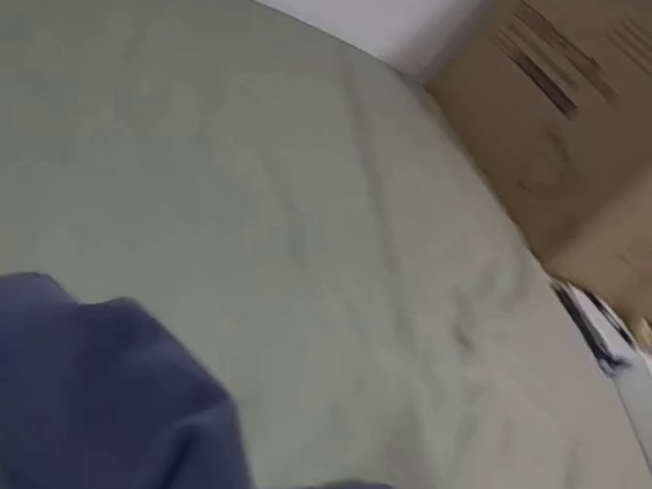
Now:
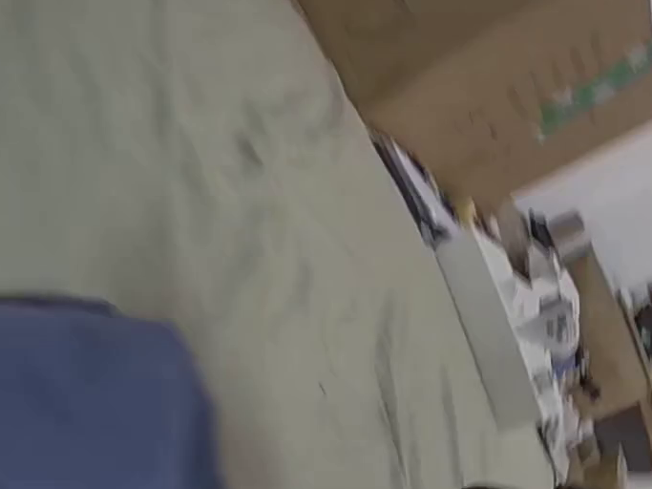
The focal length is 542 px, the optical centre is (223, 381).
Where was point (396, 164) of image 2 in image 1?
[576, 307]
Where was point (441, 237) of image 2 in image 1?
[620, 366]
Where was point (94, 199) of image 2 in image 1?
[370, 404]
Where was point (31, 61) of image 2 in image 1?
[313, 300]
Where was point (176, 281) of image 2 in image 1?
[424, 456]
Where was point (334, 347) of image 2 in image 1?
out of view
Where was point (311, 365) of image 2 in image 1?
out of view
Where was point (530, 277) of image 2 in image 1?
out of view
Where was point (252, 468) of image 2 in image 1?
out of view
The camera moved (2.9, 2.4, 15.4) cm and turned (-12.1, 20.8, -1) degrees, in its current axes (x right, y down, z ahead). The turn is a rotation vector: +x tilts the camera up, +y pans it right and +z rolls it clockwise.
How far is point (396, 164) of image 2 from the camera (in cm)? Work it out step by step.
Same point in image 1: (576, 307)
Lens distortion: too large to triangulate
Estimated depth ≈ 72.3 cm
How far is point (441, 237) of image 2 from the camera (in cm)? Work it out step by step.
Same point in image 1: (620, 366)
Lens distortion: too large to triangulate
Estimated depth ≈ 72.1 cm
